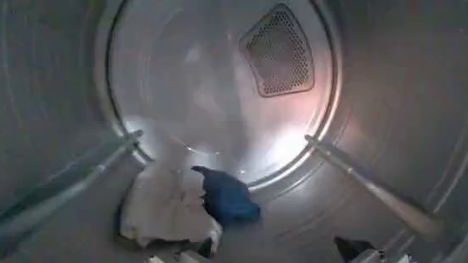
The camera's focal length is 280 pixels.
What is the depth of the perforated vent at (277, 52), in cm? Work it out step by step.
True size ~ 1.8 cm
Opposite edges: (262, 18), (294, 92)
Size in the image = sqrt((294 - 262)**2 + (92 - 18)**2) = 81 px
Distance = focal length * true size / size in the image = 280 * 1.8 / 81 = 6.2 cm
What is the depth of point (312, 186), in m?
0.063
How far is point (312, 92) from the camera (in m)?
0.068
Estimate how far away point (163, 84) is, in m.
0.064
